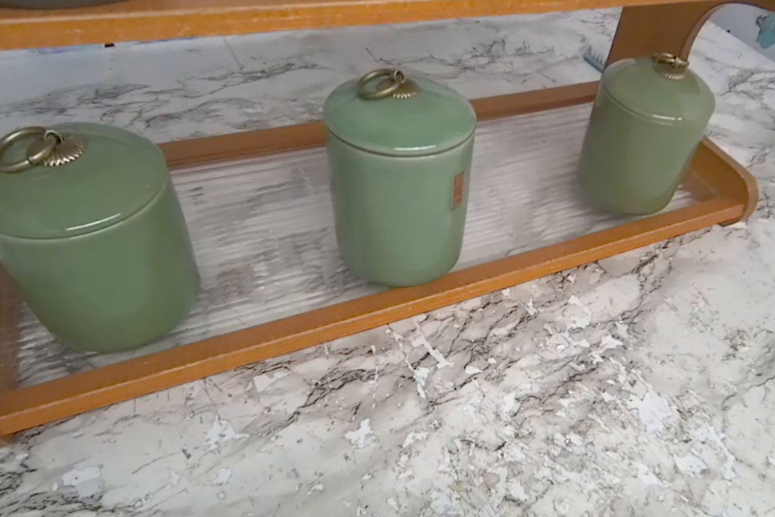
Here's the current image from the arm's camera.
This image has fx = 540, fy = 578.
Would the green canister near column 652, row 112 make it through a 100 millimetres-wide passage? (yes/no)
yes
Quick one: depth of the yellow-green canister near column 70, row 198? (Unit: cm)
21.7 centimetres
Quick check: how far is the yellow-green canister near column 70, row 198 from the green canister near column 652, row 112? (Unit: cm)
30.9 centimetres
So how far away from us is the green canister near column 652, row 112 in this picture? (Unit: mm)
335 millimetres
